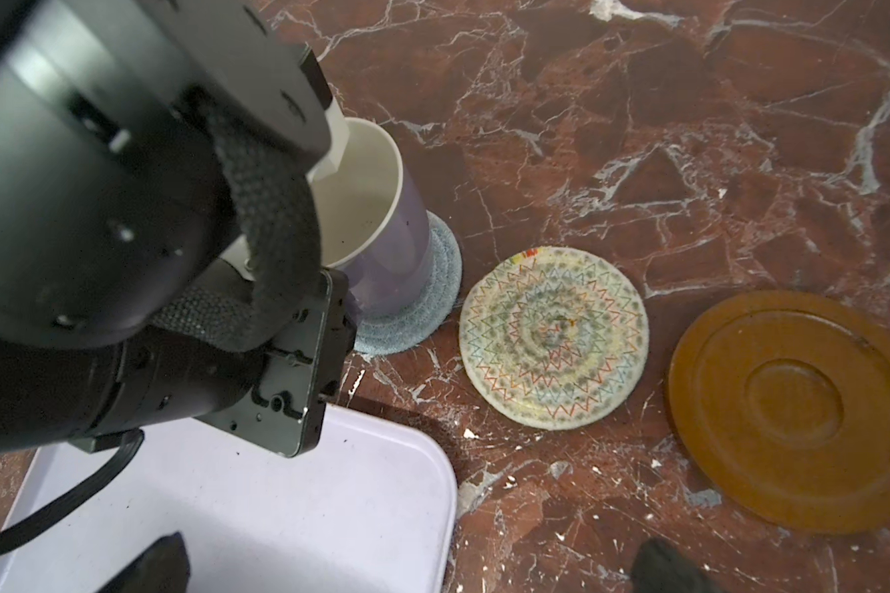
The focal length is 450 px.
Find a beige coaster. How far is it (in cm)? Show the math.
Pixel: (552, 336)
Endpoints: (484, 398), (626, 277)
Size in pixels = √((626 − 484)² + (398 − 277)²) = 187 px
Actual size ≈ 10.7 cm
Depth = focal length × actual size / size in pixels = 450 × 10.7 / 187 = 25.7 cm
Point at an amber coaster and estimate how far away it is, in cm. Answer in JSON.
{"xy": [806, 411], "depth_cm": 22.2}
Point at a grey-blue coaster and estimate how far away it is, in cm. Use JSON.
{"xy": [431, 298], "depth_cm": 29.7}
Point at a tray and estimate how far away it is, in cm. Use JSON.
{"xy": [264, 555], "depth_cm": 27.5}
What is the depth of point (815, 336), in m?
0.23
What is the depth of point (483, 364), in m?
0.27
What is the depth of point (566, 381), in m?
0.26
